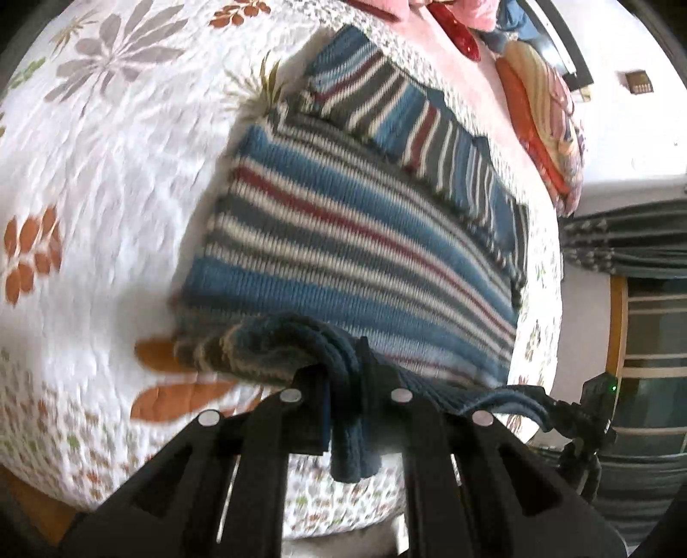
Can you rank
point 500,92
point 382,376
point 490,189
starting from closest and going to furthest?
point 382,376 → point 490,189 → point 500,92

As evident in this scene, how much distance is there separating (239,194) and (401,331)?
18.4cm

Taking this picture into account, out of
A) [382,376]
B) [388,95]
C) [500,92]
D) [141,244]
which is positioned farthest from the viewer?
[500,92]

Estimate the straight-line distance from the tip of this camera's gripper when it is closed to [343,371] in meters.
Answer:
0.038

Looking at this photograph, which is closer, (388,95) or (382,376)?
(382,376)

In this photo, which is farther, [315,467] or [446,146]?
[446,146]

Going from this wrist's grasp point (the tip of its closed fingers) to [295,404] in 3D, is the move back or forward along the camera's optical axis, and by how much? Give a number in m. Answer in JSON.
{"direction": "back", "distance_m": 0.055}

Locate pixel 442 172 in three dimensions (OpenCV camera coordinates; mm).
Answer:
(117, -131, 281)

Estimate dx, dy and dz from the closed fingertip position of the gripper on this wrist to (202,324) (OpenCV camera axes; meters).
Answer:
(-0.091, -0.008, 0.021)

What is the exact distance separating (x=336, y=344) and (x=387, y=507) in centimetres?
28.6

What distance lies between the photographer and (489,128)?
1.577ft

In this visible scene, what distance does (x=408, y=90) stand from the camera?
0.268 metres

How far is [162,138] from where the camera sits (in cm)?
13.7

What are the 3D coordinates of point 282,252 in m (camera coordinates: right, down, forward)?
(-0.044, -0.021, 0.183)

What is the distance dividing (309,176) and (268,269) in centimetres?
8.3

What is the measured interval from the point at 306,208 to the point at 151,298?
5.12 inches

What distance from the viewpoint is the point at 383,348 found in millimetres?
232

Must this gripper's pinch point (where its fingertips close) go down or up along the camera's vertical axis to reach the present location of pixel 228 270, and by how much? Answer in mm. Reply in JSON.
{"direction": "up", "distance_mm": 43}

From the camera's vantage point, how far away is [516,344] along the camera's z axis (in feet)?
1.472

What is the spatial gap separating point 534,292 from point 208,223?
0.677 m

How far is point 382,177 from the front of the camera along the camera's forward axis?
243mm

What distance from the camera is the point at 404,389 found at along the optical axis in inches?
3.24

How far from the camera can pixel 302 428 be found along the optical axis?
70mm

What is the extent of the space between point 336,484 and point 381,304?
18.3cm

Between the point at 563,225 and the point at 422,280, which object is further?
the point at 563,225

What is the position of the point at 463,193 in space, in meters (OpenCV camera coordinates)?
(0.150, -0.113, 0.298)

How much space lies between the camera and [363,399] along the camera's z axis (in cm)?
8.2
